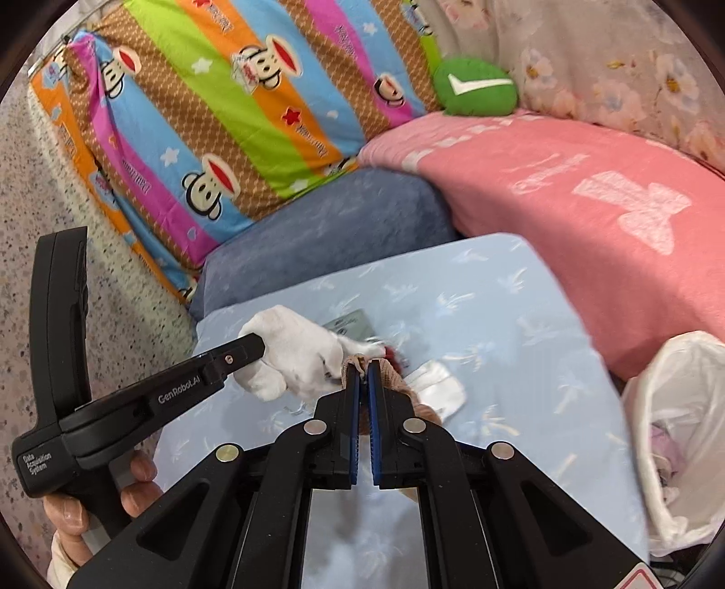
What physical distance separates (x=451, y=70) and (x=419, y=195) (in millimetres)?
711

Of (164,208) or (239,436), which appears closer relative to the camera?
(239,436)

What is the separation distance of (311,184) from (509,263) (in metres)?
0.803

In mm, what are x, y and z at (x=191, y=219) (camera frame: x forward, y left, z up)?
(777, 577, 285)

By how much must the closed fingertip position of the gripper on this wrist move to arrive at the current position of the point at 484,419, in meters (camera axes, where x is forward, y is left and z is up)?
(0.111, -0.116, -0.075)

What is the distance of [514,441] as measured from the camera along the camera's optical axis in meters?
0.213

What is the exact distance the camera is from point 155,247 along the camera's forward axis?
2.445 feet

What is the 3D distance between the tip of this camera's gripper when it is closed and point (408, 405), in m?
0.038

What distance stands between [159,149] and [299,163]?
494mm

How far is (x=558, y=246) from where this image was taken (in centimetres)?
37.6

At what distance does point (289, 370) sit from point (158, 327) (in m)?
0.846

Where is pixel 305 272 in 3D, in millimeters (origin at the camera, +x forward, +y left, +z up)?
(663, 142, 79)

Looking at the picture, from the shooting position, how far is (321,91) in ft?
2.422

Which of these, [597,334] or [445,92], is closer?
[597,334]

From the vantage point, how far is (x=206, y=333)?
0.553m

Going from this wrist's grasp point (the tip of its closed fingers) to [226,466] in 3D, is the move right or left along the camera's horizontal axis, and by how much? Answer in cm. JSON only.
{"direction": "left", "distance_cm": 3.8}

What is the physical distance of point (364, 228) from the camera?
2.276 ft

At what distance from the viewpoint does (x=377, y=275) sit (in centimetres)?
45.8

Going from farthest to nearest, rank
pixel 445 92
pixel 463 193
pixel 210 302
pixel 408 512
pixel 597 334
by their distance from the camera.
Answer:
1. pixel 445 92
2. pixel 210 302
3. pixel 463 193
4. pixel 597 334
5. pixel 408 512

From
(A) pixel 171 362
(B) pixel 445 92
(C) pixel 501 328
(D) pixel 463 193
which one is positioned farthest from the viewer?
(B) pixel 445 92

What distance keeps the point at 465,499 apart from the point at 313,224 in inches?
30.20

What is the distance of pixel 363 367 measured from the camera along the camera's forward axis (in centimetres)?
12.0

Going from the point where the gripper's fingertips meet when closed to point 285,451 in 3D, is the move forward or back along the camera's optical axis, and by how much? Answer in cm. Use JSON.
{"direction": "back", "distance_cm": 6.2}

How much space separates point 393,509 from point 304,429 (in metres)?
0.206

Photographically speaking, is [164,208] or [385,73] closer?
[164,208]

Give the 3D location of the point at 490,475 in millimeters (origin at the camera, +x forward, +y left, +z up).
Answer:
(61, -35, -47)

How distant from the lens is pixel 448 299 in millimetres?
367
